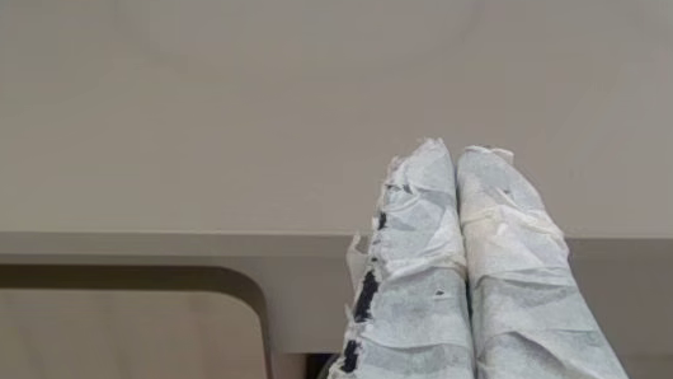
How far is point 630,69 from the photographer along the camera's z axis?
0.471 meters

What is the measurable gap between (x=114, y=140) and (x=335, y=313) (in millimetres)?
140

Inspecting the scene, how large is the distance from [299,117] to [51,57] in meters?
0.152

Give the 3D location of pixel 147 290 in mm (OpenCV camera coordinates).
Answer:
(-88, 48, 394)

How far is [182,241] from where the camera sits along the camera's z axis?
0.374 metres

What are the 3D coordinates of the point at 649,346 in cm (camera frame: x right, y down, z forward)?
(16.6, 8.3, 42.7)

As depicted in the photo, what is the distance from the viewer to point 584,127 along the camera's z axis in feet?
1.413

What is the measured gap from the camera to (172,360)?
42.8 cm

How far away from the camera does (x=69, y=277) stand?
15.71 inches

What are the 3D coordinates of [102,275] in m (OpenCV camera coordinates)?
(-0.110, 0.041, 0.397)

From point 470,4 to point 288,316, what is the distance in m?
0.235

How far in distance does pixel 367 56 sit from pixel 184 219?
160mm

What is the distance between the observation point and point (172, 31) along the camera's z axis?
500 millimetres

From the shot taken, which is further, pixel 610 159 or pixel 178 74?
pixel 178 74

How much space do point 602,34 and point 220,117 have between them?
0.235 m

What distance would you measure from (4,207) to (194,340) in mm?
109

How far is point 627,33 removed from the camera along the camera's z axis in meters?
0.498

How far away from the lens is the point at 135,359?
429mm

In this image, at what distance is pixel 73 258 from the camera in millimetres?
394

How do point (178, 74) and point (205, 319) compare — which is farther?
point (178, 74)
